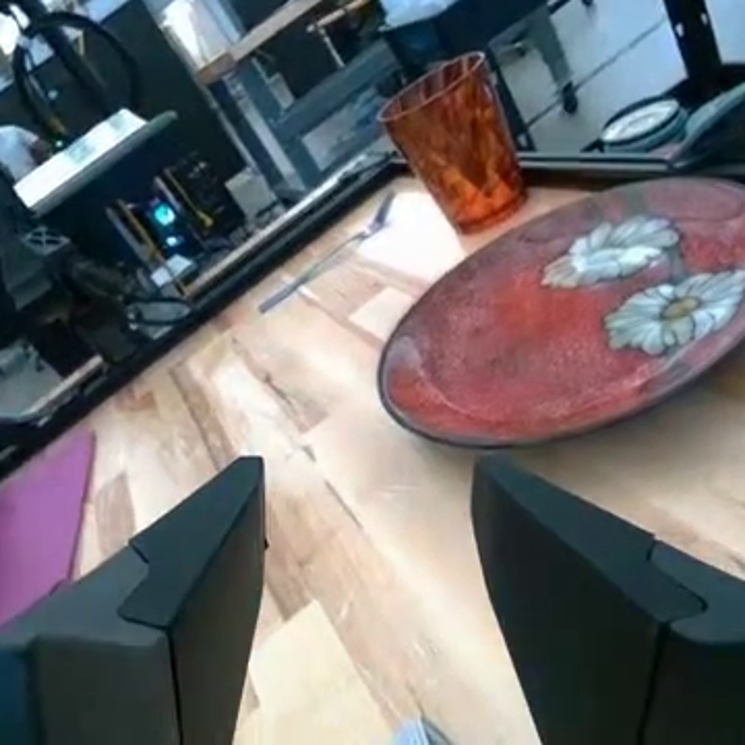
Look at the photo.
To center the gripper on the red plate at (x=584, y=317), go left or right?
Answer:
right
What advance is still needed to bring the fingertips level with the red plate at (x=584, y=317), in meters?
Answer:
around 0.253 m
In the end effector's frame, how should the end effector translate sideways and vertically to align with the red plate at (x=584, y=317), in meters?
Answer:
right: 0.137 m, down: 0.042 m
